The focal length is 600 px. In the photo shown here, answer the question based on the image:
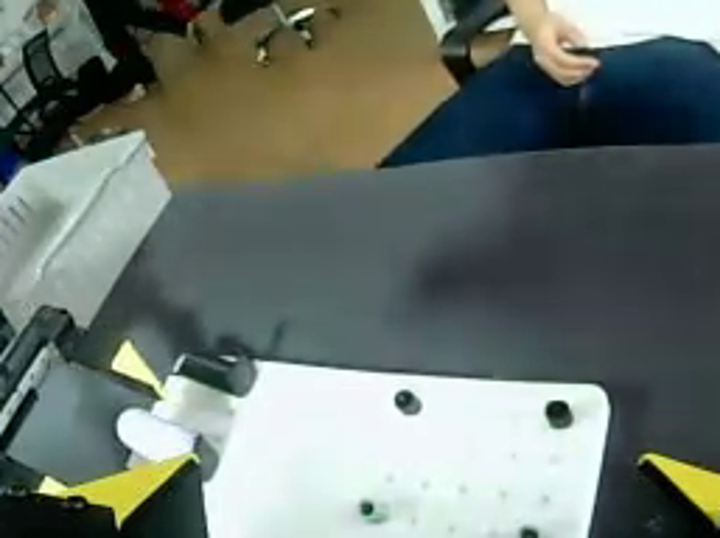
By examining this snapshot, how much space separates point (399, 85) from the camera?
2.13m

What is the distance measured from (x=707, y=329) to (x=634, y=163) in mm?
136

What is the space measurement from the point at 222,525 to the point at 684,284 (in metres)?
0.29

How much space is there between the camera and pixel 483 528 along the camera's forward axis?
0.802 feet

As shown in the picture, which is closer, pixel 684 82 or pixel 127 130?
pixel 684 82

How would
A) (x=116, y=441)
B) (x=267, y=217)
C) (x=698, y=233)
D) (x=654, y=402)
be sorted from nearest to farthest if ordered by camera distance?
(x=654, y=402) < (x=698, y=233) < (x=116, y=441) < (x=267, y=217)

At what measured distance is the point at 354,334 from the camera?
369mm

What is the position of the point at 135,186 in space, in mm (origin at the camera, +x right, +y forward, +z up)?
(-233, 581, 84)

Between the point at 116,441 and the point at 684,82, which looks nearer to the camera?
the point at 116,441

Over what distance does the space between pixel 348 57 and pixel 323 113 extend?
426 mm

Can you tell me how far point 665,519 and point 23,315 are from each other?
53.0 cm

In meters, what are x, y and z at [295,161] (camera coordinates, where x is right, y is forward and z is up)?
(-0.234, 2.098, 0.384)

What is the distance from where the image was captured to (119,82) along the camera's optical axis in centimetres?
371.9

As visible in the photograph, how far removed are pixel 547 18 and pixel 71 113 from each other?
3.46 meters

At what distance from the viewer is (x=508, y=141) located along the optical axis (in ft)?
2.68

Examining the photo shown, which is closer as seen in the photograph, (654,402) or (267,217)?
(654,402)

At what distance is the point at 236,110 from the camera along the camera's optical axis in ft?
8.75

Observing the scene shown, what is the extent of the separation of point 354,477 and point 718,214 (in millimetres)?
250

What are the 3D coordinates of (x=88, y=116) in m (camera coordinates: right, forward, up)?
(-2.048, 3.996, 1.110)

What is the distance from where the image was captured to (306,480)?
306 mm

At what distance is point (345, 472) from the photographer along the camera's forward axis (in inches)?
11.77

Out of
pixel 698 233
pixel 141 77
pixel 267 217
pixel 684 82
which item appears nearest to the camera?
pixel 698 233

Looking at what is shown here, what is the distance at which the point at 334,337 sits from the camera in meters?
0.38
